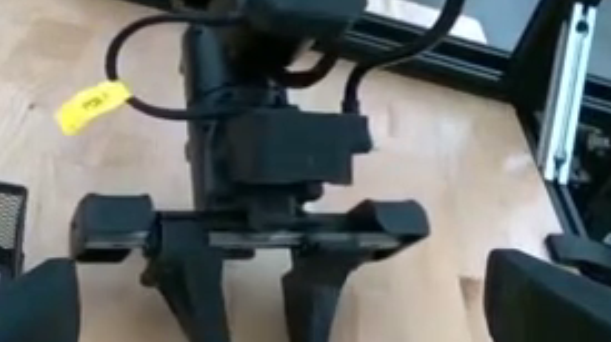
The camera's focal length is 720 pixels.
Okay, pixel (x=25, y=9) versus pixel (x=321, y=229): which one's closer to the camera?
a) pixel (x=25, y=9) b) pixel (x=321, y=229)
b
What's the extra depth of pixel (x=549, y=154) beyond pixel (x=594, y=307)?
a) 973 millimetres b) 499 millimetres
b
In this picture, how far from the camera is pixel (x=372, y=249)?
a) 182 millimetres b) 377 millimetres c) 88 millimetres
b
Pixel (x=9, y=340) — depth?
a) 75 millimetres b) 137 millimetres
a
